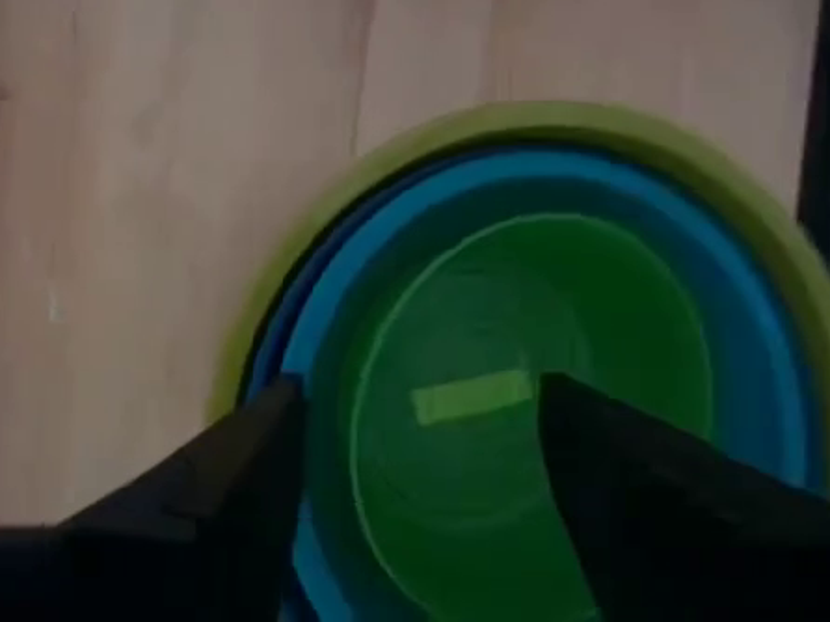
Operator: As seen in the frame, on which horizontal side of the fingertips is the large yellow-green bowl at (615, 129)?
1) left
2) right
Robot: 2) right
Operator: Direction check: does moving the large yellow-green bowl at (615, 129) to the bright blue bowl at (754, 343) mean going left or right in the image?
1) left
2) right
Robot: 2) right
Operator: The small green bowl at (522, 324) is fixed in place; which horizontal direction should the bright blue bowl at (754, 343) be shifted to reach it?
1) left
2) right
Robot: 1) left
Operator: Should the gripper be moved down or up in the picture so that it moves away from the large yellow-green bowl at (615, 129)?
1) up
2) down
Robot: 2) down
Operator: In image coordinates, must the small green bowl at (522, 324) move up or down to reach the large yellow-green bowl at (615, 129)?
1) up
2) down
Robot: 1) up
